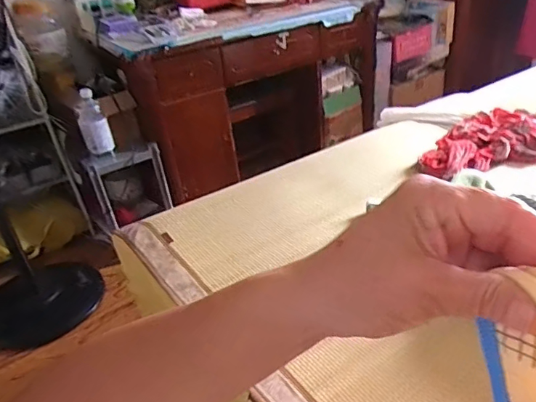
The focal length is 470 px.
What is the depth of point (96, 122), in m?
1.42
